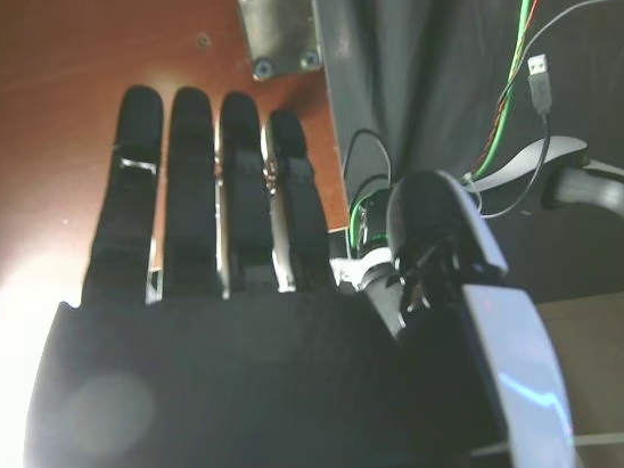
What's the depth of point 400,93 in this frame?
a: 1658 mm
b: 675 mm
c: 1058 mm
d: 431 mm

b: 675 mm

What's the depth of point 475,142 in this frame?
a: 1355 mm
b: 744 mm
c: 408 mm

b: 744 mm

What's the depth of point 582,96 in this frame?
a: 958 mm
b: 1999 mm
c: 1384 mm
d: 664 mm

d: 664 mm

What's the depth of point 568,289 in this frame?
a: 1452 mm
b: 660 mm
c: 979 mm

c: 979 mm

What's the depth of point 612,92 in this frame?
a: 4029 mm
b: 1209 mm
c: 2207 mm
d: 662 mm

d: 662 mm

